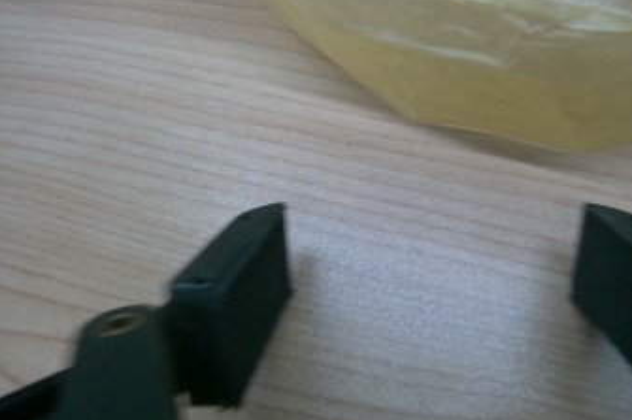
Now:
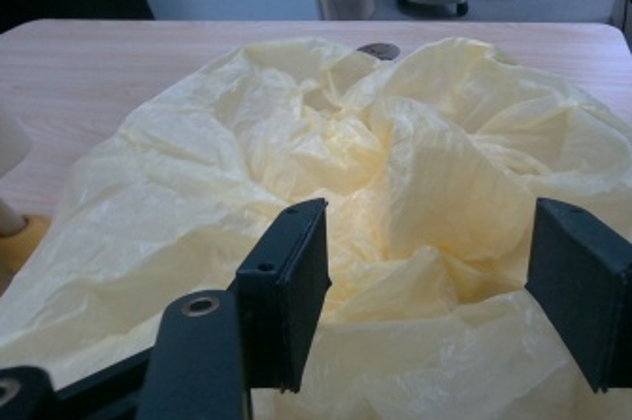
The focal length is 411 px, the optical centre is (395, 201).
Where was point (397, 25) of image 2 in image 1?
out of view
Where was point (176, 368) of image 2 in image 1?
on the gripper
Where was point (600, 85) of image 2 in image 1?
out of view
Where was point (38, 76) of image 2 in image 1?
out of view
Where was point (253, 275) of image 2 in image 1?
on the gripper
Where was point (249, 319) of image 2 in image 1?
on the gripper
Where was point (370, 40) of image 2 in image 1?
out of view
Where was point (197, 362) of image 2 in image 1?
on the gripper
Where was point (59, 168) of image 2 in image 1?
out of view
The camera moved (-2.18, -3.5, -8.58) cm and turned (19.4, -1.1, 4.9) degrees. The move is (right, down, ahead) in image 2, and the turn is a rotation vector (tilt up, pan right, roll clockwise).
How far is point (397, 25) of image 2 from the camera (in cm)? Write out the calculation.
Match in image 1: out of view, so can't triangulate
Estimated depth ≈ 47.5 cm
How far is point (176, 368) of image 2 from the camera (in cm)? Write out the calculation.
Match in image 1: it moves with the camera, so can't triangulate
Estimated depth ≈ 5.3 cm
